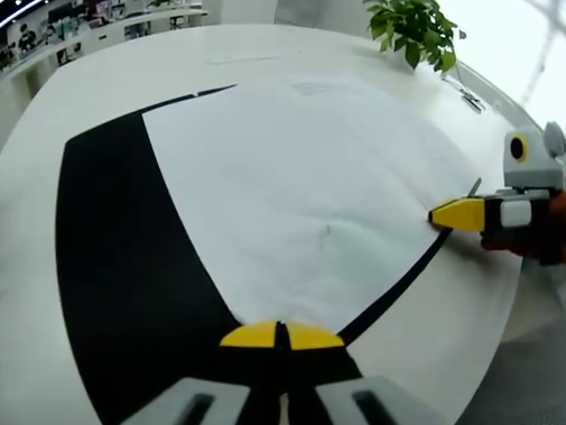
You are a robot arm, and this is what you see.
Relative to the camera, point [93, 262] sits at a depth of 0.12 m.
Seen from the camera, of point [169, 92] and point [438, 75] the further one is point [438, 75].
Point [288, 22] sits 2.64 m from the camera.
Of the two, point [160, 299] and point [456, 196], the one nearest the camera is point [160, 299].
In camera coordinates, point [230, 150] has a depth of 0.20 m.
